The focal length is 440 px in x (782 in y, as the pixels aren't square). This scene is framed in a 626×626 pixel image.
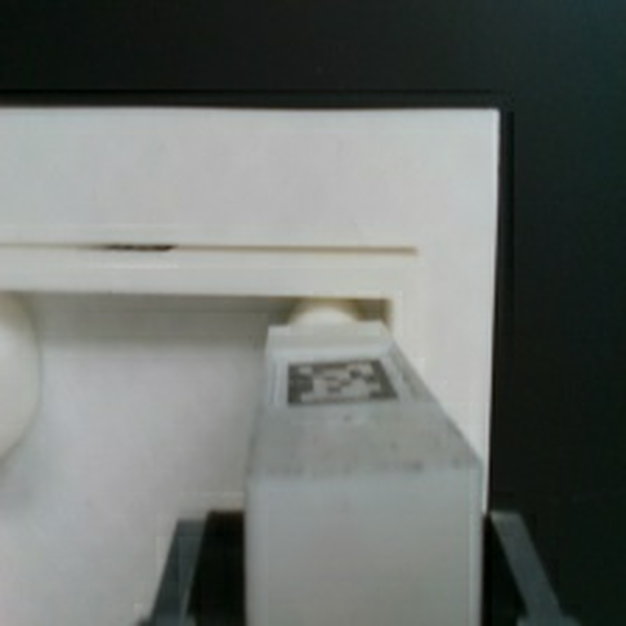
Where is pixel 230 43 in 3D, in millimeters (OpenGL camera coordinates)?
(-28, 47, -141)

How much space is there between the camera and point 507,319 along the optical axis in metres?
0.147

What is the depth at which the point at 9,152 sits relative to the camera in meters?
0.118

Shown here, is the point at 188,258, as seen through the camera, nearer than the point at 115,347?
Yes

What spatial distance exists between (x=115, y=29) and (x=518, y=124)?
0.129m

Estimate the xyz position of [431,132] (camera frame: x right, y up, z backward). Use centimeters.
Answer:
(3.0, 2.6, -11.4)

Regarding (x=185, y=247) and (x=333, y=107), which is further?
(x=333, y=107)

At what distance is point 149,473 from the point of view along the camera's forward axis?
0.504ft

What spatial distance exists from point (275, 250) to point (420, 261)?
3.9cm

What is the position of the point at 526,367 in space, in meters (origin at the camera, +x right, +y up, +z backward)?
(0.070, -0.011, -0.148)

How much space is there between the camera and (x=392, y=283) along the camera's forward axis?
0.118m

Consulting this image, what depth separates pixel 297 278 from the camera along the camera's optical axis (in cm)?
11.9

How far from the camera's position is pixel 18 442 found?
15.4cm

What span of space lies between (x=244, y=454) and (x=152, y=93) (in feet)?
0.241

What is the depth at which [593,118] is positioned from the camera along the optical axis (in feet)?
0.459

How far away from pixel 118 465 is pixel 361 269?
0.096 meters

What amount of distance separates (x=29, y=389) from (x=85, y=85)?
0.059 metres

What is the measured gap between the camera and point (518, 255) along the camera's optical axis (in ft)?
0.475

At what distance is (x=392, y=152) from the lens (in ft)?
0.377

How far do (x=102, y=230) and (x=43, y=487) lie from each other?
0.230ft

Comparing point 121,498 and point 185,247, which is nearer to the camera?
point 185,247
